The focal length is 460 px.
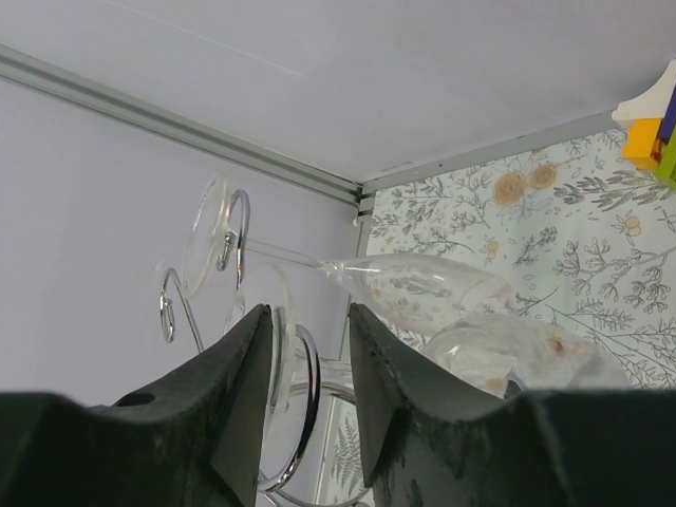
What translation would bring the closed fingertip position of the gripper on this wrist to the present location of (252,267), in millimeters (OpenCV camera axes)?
(-122, 2, 547)

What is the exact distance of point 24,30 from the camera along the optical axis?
45.4cm

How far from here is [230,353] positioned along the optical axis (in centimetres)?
9.9

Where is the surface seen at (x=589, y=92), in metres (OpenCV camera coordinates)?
(0.230, -0.147, 0.429)

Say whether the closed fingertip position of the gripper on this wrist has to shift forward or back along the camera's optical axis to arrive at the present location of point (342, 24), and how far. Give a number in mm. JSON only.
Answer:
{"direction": "forward", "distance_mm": 235}

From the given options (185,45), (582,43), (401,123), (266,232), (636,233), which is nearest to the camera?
(582,43)

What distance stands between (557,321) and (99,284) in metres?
0.53

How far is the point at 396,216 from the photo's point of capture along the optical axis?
0.66 meters

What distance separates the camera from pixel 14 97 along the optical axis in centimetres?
52.1

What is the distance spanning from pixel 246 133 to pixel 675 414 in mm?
649

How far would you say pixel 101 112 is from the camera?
0.57m

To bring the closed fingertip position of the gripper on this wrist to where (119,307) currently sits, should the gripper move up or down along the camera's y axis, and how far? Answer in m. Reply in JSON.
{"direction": "down", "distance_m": 0.052}

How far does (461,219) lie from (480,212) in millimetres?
26

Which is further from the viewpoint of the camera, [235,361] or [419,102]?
[419,102]

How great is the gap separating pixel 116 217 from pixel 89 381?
214mm

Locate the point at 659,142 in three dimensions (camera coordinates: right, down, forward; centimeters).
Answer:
(25.6, -8.9, 37.7)

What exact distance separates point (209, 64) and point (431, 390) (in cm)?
47.5

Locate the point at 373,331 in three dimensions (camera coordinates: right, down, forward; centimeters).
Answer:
(0.9, 2.0, 11.6)

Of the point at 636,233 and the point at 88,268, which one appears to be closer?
the point at 636,233

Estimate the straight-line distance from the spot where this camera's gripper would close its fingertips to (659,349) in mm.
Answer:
336

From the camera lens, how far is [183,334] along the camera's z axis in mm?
628

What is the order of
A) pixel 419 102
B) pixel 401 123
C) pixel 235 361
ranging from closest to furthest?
pixel 235 361 → pixel 419 102 → pixel 401 123

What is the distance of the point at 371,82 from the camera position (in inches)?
18.30

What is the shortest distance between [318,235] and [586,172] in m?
0.42

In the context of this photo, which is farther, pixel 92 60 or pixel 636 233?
pixel 92 60

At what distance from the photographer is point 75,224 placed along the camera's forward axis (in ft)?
1.83

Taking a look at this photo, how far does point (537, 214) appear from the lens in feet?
1.56
